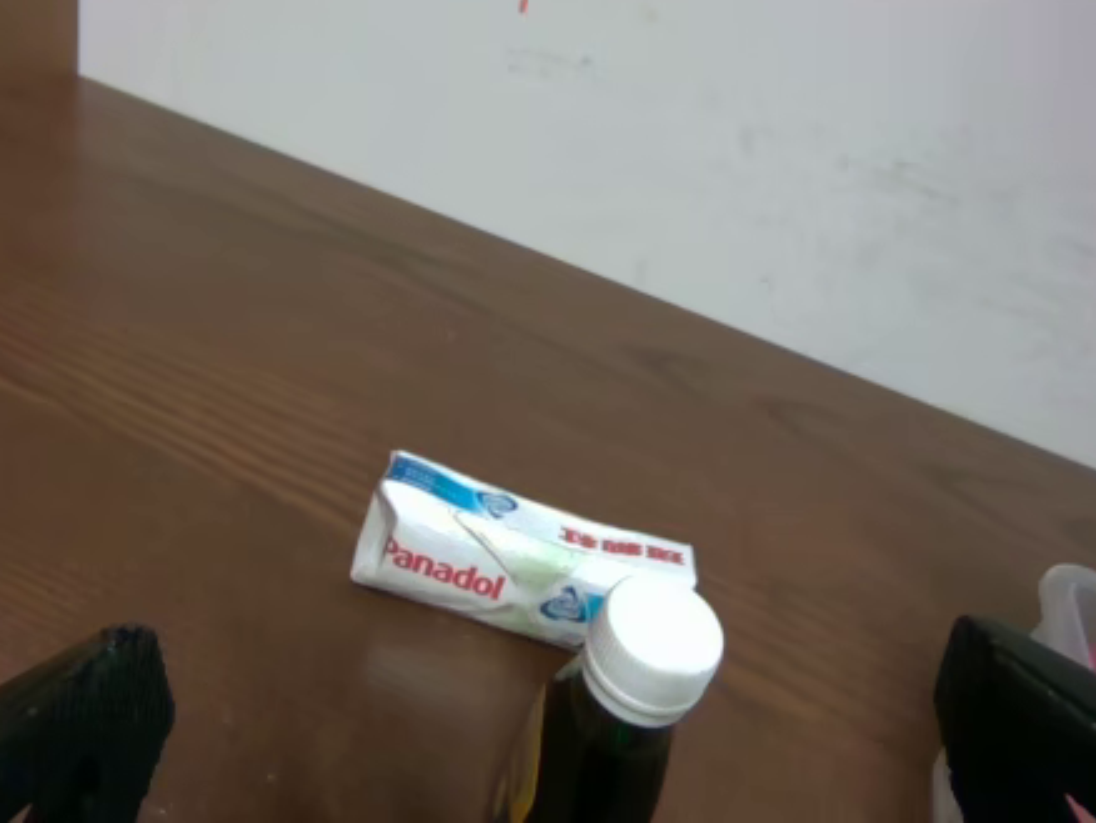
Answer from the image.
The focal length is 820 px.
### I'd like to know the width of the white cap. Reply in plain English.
Around 29 mm across.

